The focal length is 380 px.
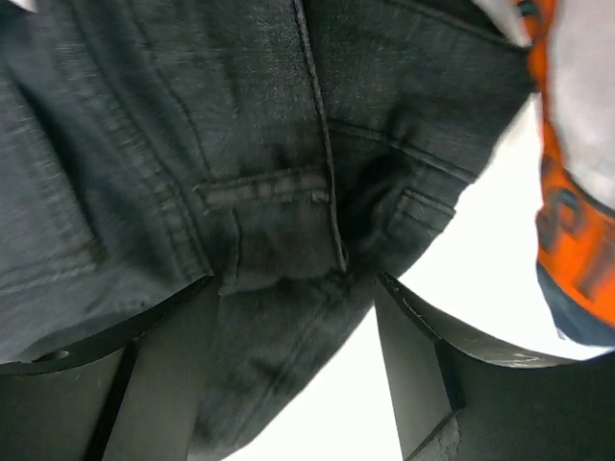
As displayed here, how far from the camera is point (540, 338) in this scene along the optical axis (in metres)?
0.215

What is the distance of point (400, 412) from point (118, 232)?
12.7cm

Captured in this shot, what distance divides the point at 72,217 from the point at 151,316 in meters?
0.076

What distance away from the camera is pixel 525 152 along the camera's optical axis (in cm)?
17.6

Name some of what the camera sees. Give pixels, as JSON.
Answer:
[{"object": "seamed waist fabric", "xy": [270, 192]}]

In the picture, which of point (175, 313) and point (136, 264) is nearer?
point (175, 313)

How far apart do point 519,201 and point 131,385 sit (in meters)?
0.183

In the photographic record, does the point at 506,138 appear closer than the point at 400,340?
No

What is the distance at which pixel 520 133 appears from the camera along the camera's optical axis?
0.567 feet

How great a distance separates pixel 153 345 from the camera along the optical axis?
0.088 meters

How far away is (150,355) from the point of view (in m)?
0.087

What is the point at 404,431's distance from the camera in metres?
0.105

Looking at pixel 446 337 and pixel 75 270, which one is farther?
pixel 75 270

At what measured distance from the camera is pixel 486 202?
18.7 centimetres

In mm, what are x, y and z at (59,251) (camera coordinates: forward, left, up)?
(153, 102, -7)

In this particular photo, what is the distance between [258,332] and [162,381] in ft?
0.315

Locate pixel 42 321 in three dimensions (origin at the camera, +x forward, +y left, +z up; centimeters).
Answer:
(16.6, 11.8, -3.9)

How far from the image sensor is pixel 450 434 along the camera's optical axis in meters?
0.069
